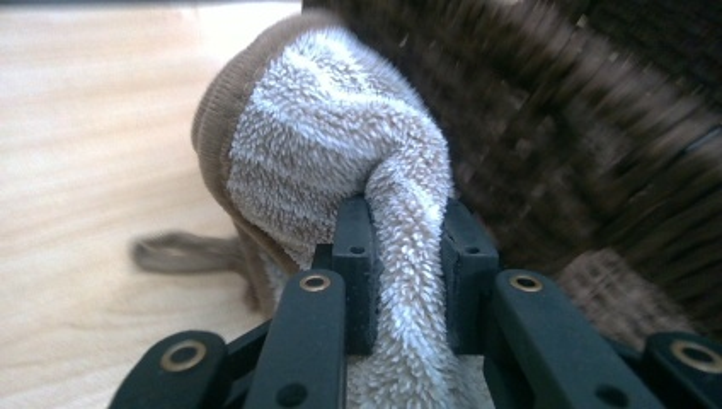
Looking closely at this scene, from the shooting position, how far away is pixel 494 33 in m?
0.091

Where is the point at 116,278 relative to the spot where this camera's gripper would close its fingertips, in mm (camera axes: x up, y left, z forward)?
(-22, 106, 31)

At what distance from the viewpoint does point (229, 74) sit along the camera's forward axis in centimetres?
9.4

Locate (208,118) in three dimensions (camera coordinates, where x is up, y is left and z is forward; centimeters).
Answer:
(2.2, 3.9, 9.5)

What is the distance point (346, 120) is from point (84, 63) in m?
0.219

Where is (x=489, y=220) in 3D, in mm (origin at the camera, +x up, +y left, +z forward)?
(-4, -33, 96)

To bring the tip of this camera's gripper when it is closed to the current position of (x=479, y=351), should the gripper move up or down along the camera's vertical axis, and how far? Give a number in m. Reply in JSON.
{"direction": "down", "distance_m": 0.024}

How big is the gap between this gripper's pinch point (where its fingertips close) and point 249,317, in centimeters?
7.4

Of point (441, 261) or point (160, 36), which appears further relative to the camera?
point (160, 36)

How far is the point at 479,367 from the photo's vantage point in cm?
8.0

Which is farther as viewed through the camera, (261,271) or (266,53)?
(261,271)

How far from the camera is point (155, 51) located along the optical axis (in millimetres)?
245

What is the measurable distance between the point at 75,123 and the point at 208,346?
19.2cm

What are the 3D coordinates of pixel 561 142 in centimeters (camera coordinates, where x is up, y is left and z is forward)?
(1.5, -4.7, 8.6)

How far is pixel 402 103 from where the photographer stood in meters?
0.095

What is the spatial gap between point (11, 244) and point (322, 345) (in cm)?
15.9

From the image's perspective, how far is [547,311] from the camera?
0.207ft

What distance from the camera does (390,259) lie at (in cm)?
8.4

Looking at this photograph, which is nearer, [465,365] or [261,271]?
[465,365]

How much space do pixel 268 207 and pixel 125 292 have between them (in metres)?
0.085

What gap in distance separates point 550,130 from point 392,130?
0.123ft

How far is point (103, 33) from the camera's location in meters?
0.246

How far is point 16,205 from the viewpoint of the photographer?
155mm

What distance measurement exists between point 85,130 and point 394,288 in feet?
0.632

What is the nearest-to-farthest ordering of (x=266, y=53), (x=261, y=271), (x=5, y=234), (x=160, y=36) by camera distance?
1. (x=266, y=53)
2. (x=261, y=271)
3. (x=5, y=234)
4. (x=160, y=36)

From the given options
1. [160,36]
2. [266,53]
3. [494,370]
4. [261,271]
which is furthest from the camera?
[160,36]

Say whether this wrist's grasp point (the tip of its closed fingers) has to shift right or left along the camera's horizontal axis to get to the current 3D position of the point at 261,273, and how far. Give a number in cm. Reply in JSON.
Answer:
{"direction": "left", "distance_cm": 4.3}
